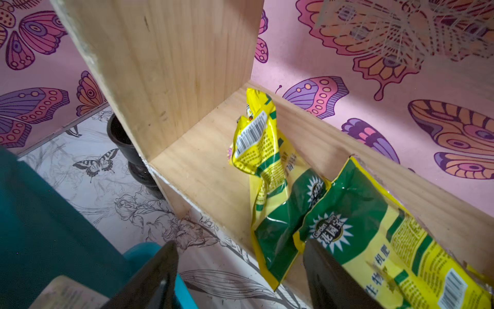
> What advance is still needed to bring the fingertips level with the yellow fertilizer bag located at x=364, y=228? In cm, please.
4.2
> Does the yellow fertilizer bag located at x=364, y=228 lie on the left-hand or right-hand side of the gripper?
right
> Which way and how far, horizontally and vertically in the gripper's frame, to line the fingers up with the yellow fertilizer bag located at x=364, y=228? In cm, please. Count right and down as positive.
10.2, 3.1
